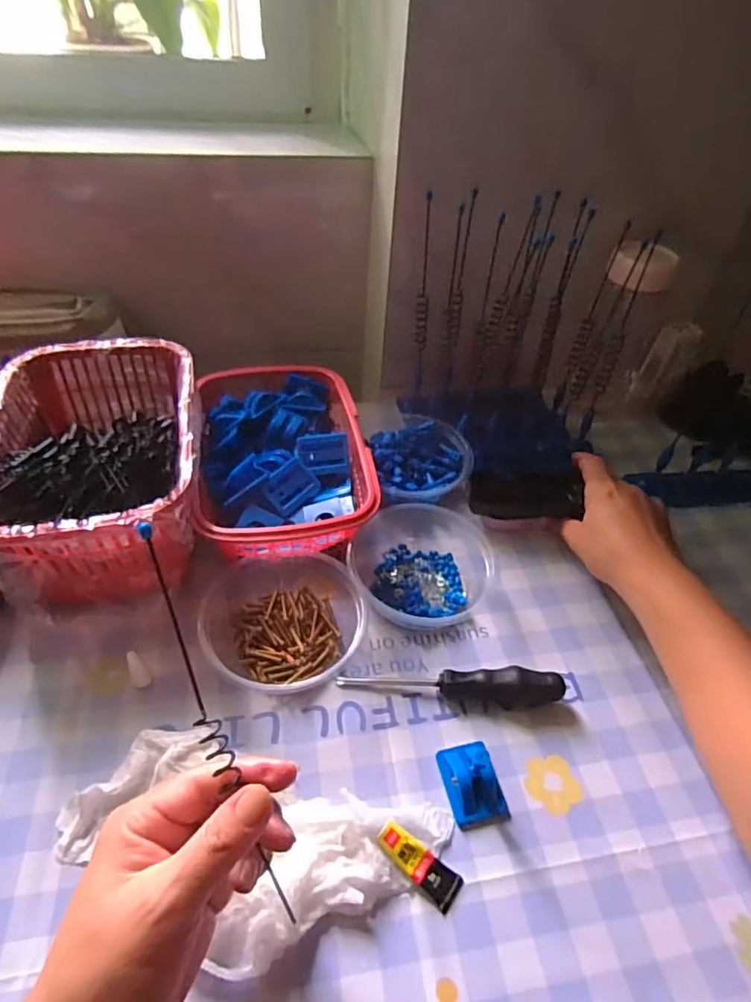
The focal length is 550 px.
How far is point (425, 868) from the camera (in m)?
0.32
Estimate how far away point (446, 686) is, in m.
0.38
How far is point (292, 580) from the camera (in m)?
0.39
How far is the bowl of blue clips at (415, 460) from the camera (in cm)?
53.5
